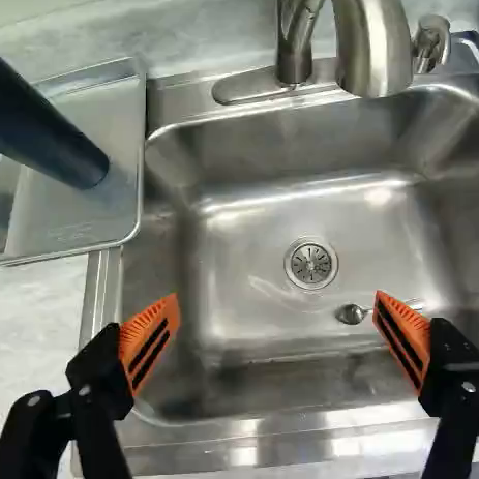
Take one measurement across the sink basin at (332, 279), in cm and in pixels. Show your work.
Real size ≈ 46.3 cm
Endpoints: (305, 96), (359, 454)
Size in pixels = √((359 − 305)² + (454 − 96)²) = 362 px
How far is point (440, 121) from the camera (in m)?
0.414
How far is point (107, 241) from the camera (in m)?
0.324
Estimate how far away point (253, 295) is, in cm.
50.0
